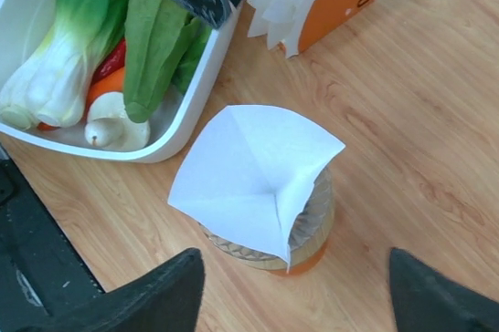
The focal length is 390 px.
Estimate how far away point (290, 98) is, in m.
0.495
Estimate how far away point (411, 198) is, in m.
0.453
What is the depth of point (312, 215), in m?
0.269
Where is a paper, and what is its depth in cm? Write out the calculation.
Position in the image: (260, 153)
Edges: (225, 238), (284, 108)
Size in pixels = sqrt((284 - 225)**2 + (238 - 108)**2) = 143 px
Physical size ~ 8.9 cm
Distance = focal length * physical size / size in pixels = 390 * 8.9 / 143 = 24.3 cm
